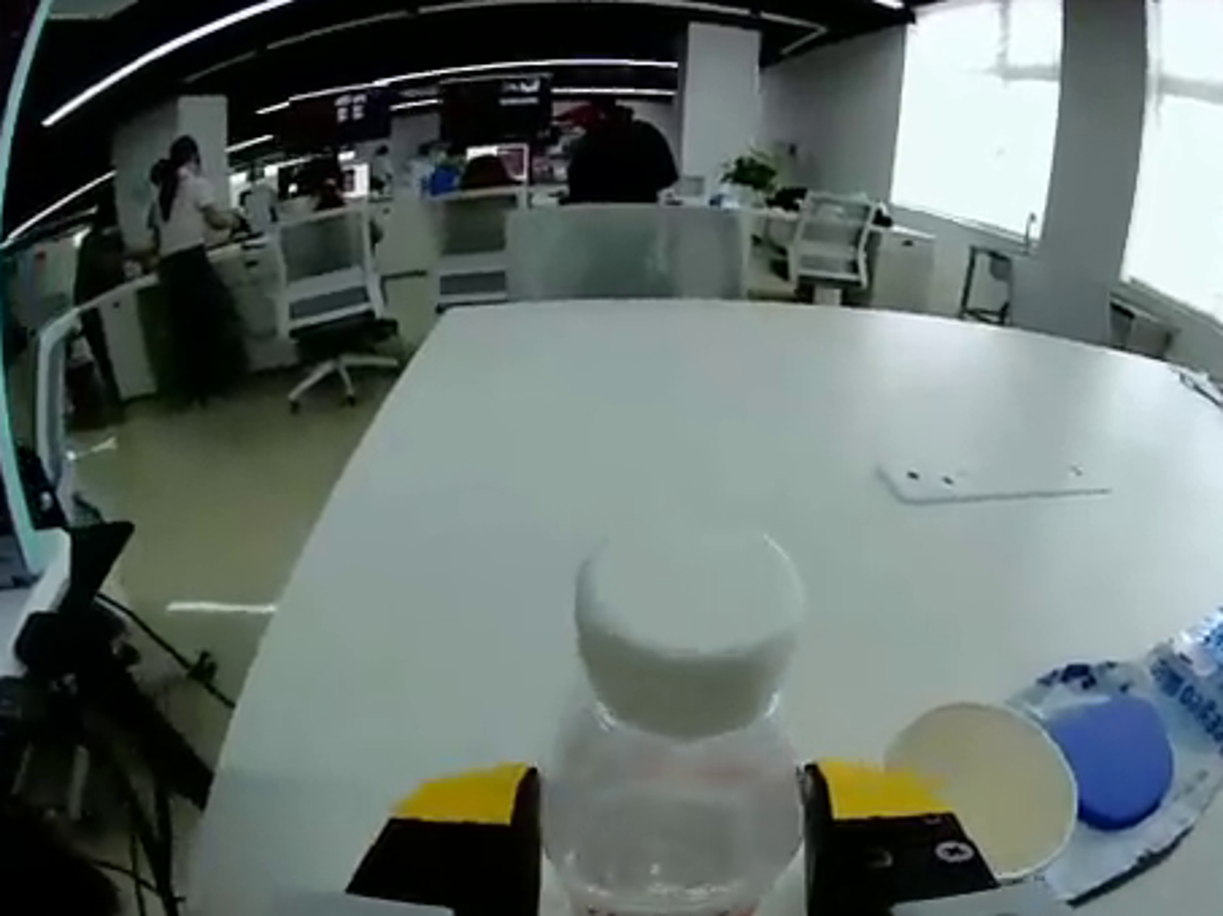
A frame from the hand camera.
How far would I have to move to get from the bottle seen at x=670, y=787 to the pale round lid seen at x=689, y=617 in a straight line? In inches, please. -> about 1.3 inches
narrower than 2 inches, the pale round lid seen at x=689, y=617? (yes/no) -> yes
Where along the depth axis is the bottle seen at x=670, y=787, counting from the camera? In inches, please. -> about 3.2 inches
